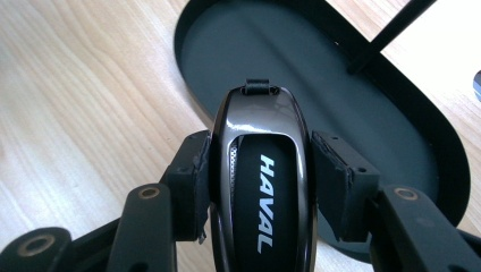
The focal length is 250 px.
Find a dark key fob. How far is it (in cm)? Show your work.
Pixel: (262, 206)
Edges: (211, 177), (306, 175)
Size in the image = √((306 - 211)² + (177 - 175)²) = 95 px
Actual size ≈ 3.4 cm
Distance = focal length × actual size / size in the image = 250 × 3.4 / 95 = 8.9 cm
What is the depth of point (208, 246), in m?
0.211
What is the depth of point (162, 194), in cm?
6.7
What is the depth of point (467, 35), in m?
0.263
